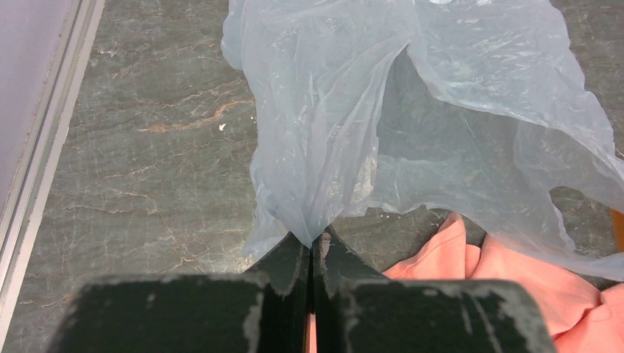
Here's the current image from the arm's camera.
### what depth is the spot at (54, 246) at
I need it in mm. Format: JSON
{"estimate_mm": 349}

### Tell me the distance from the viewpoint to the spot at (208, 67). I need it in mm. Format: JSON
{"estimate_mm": 410}

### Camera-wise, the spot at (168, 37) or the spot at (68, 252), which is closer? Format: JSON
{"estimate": "spot at (68, 252)"}

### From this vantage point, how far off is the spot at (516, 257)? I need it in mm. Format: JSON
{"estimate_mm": 368}

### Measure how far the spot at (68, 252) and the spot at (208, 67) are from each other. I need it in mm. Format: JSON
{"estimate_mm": 270}

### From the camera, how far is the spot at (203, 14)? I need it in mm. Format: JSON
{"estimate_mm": 428}

